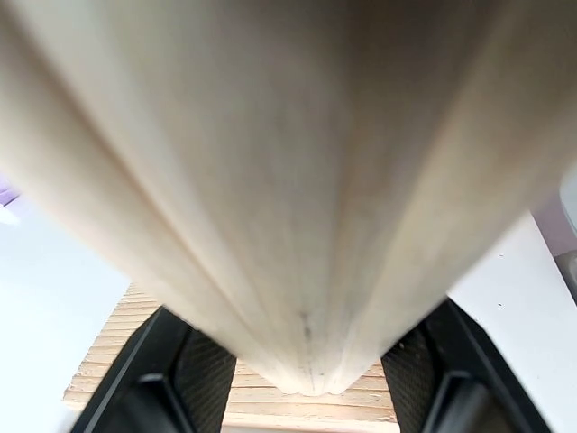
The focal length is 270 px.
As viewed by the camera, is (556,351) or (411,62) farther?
(556,351)

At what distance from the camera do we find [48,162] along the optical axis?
61 mm

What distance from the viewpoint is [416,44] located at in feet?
0.141

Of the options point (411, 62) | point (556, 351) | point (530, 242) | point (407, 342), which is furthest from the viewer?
point (530, 242)

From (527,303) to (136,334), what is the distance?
0.239 meters

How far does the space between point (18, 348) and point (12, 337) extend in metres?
0.024

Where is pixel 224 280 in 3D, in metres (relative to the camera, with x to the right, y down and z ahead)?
(-0.016, 0.010, 0.061)

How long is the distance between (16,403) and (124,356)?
28.5cm

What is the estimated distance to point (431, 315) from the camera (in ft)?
0.202

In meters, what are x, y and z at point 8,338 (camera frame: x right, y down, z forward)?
(-0.301, 0.108, 0.280)

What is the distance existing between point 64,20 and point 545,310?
0.880 feet

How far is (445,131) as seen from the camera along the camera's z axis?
4.8cm

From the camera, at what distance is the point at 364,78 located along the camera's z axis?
1.73 inches

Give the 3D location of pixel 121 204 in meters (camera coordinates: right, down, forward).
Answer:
(-0.037, -0.006, 0.057)

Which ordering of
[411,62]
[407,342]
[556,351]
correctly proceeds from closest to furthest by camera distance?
1. [411,62]
2. [407,342]
3. [556,351]

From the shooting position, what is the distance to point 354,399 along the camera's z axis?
105 mm

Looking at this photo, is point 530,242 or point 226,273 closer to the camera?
point 226,273

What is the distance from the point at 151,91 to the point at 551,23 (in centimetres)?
7.4

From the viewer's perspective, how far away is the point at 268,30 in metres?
0.043

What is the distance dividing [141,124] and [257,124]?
0.071 feet

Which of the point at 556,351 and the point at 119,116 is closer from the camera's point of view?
the point at 119,116

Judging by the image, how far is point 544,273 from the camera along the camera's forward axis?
0.205 metres

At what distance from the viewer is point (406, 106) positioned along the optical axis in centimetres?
4.6
